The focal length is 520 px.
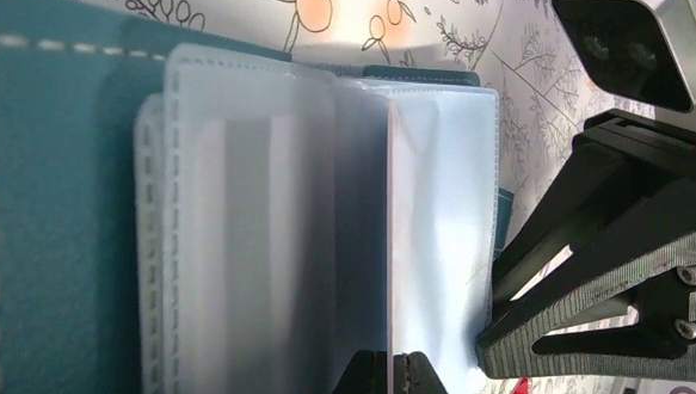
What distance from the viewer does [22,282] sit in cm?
6.5

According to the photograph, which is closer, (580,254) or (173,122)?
(173,122)

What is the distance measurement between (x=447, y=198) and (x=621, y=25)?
0.068 m

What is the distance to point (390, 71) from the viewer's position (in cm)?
12.7

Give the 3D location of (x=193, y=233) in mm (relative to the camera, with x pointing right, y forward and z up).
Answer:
(-24, 81, -6)

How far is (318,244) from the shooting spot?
10.6 cm

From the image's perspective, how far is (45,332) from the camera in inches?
2.66

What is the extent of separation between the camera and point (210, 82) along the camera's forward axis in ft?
0.275

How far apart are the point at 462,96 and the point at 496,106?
15 mm

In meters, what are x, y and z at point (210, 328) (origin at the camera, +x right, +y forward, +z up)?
(-0.022, 0.084, -0.021)

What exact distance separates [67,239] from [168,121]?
2.1cm

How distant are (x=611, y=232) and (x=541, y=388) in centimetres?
15.6

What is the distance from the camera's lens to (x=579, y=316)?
15.6cm

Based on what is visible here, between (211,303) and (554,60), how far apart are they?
0.686ft

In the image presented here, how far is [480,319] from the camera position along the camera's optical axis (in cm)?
15.0

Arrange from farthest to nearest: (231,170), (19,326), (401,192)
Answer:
1. (401,192)
2. (231,170)
3. (19,326)

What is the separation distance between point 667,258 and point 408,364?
9.4 centimetres

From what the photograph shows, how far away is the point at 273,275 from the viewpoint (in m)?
0.095

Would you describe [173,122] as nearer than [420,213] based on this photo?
Yes

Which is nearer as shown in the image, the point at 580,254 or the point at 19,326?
the point at 19,326

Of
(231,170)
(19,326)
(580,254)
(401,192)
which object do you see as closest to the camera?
(19,326)

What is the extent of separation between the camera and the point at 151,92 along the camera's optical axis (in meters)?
0.078

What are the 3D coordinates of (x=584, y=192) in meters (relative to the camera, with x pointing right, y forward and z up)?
(0.078, 0.165, 0.001)
